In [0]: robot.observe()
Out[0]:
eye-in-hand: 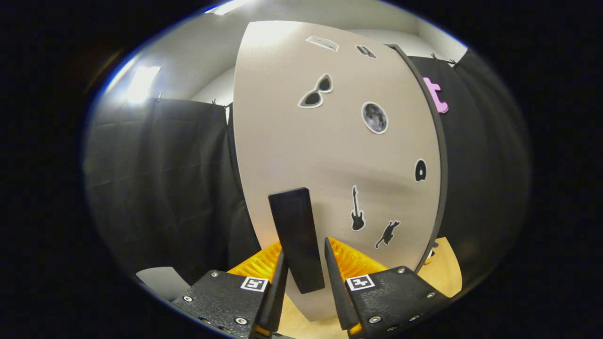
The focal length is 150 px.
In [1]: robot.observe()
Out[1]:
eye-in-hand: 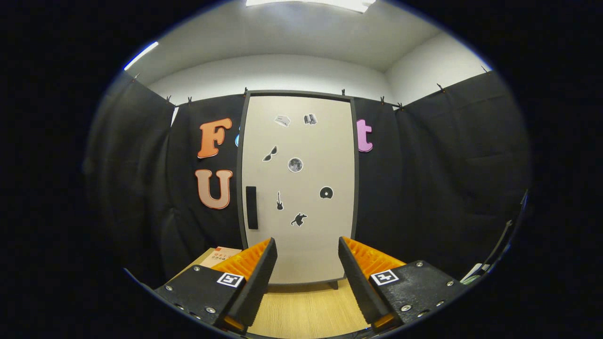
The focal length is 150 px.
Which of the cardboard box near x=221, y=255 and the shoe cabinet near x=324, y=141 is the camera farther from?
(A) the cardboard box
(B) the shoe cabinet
(A) the cardboard box

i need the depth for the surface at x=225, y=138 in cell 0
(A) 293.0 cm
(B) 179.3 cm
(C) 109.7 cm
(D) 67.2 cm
(C) 109.7 cm

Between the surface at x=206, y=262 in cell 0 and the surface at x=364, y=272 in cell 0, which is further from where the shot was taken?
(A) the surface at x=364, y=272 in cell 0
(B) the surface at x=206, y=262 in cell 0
(B) the surface at x=206, y=262 in cell 0

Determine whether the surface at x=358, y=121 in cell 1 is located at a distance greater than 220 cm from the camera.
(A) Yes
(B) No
(B) No

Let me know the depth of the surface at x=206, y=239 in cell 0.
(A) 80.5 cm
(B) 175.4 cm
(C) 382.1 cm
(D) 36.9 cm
(A) 80.5 cm

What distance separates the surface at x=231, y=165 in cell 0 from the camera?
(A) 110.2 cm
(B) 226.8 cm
(A) 110.2 cm

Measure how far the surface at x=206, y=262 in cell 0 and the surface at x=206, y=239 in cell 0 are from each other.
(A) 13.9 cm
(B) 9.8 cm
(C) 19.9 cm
(C) 19.9 cm

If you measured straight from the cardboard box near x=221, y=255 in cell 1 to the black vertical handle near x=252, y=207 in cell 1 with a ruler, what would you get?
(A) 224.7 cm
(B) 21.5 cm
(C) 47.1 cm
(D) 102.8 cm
(C) 47.1 cm

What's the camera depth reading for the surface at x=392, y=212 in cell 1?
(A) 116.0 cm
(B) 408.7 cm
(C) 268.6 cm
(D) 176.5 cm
(A) 116.0 cm

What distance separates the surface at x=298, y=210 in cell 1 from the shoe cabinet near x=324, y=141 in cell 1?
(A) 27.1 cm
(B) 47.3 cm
(A) 27.1 cm

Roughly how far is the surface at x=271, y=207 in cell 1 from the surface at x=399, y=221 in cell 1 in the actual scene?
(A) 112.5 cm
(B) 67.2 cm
(A) 112.5 cm

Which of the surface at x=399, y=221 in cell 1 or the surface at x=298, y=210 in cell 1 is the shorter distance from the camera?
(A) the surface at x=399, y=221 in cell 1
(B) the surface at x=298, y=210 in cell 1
(B) the surface at x=298, y=210 in cell 1

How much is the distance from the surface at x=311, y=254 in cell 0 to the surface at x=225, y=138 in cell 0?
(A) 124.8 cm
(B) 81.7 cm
(A) 124.8 cm

